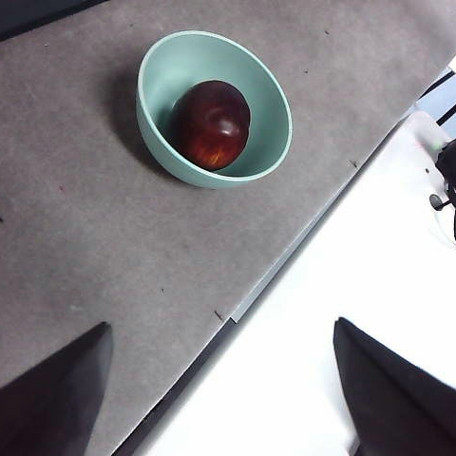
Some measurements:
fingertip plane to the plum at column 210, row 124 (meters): 0.200
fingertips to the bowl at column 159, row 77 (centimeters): 25.9
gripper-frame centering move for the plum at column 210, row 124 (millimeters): left by 11 and up by 34
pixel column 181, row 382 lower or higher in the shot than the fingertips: lower
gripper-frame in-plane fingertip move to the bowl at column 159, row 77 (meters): left by 0.051 and up by 0.063
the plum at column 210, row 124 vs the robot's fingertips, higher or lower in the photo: higher
